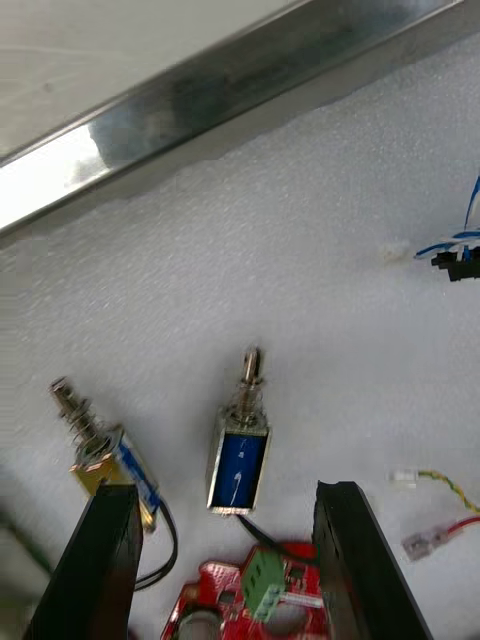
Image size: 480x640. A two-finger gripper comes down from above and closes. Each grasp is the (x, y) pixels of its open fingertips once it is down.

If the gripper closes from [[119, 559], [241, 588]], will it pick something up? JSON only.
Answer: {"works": false, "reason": "finger_hits_object"}

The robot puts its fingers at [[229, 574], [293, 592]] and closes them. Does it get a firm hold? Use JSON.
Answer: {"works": true}

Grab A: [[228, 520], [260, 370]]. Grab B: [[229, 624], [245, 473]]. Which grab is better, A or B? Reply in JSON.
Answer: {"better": "A", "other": "finger_hits_object"}

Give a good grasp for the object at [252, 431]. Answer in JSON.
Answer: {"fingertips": [[176, 444], [292, 457]]}

